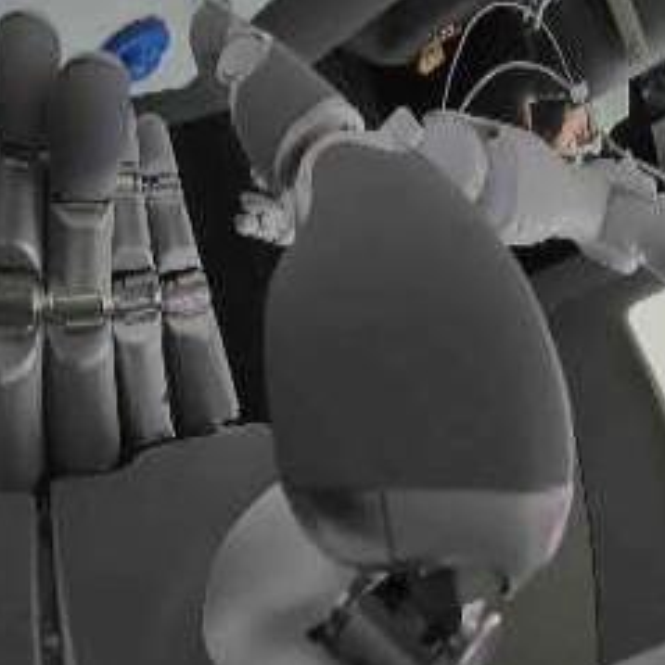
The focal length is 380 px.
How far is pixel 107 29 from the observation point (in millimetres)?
182

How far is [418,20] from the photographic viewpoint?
1216mm

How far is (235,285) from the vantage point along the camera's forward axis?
1.06m

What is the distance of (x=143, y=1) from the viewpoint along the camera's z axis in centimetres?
18.1

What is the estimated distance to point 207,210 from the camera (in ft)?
3.39

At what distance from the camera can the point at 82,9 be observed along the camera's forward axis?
14.7cm

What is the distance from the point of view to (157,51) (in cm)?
22.5

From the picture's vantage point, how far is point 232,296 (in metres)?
1.04

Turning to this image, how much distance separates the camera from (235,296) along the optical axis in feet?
3.44
